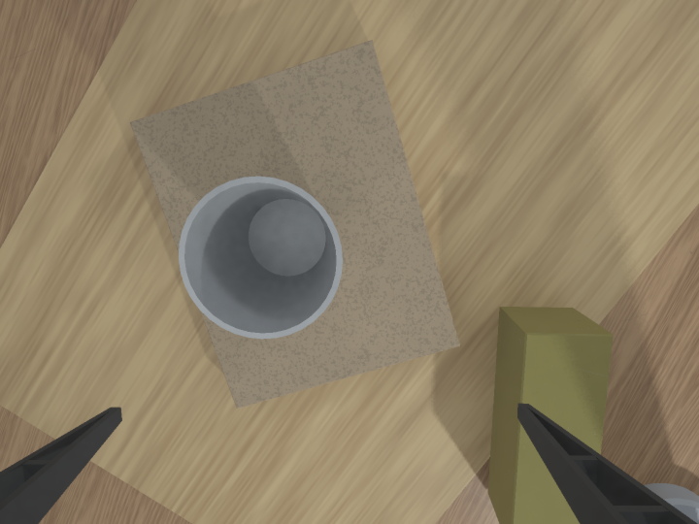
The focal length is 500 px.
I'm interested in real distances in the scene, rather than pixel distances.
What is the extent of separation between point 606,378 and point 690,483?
0.163 meters

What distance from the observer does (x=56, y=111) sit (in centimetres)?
34.8

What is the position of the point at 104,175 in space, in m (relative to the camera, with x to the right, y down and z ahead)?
(-0.174, -0.062, 0.354)

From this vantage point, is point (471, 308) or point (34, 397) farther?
point (34, 397)

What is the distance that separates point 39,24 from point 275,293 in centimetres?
24.7

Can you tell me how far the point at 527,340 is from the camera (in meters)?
0.300

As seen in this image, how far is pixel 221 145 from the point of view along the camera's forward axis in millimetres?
323

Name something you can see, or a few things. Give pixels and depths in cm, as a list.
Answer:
- cup [260,257]: 33.1 cm
- block [559,385]: 30.5 cm
- box [358,184]: 32.4 cm

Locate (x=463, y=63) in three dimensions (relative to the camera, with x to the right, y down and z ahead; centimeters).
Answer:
(7.6, -13.2, 33.2)

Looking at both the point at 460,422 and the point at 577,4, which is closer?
the point at 577,4

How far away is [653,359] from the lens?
36.4 cm

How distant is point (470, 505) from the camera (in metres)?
0.391

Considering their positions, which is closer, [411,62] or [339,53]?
[339,53]

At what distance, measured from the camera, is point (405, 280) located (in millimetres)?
334

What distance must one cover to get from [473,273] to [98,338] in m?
0.283

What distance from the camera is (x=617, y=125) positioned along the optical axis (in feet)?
1.101

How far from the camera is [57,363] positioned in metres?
0.381

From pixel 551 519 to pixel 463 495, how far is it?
0.081 metres
